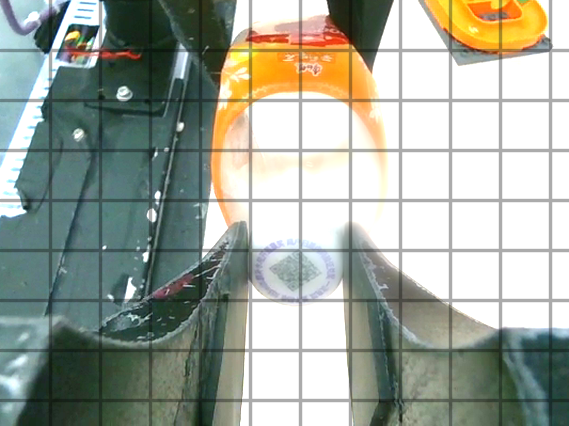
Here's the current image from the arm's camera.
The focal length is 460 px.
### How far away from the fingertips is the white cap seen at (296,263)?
14 mm

